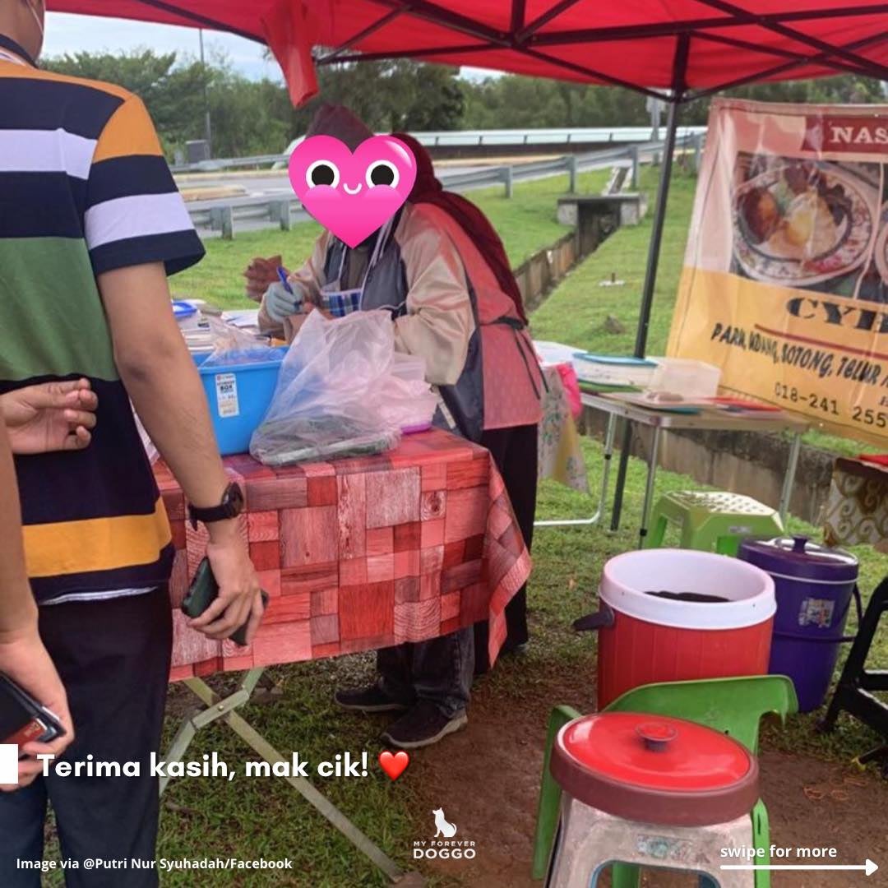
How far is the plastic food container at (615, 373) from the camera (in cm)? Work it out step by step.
Edge pixels: (572, 362), (655, 369)
Real size ≈ 35.5 cm
Size in the image = √((655 − 572)² + (369 − 362)²) = 83 px
Focal length ≈ 950 px
Distance = focal length × real size ÷ size in the image = 950 × 35.5 ÷ 83 = 406.3 cm
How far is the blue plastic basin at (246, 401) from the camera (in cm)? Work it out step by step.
Edge pixels: (240, 349), (240, 454)
Real size ≈ 19.5 cm
Size in the image = 454 − 349 = 105 px
Distance = focal length × real size ÷ size in the image = 950 × 19.5 ÷ 105 = 176.4 cm
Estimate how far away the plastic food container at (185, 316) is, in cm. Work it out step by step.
Edge pixels: (185, 299), (185, 329)
Real size ≈ 7.7 cm
Size in the image = 329 − 299 = 30 px
Distance = focal length × real size ÷ size in the image = 950 × 7.7 ÷ 30 = 243.8 cm
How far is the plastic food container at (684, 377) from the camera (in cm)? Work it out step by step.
Edge pixels: (653, 371), (719, 385)
Real size ≈ 28.6 cm
Size in the image = √((719 − 653)² + (385 − 371)²) = 67 px
Distance = focal length × real size ÷ size in the image = 950 × 28.6 ÷ 67 = 405.5 cm
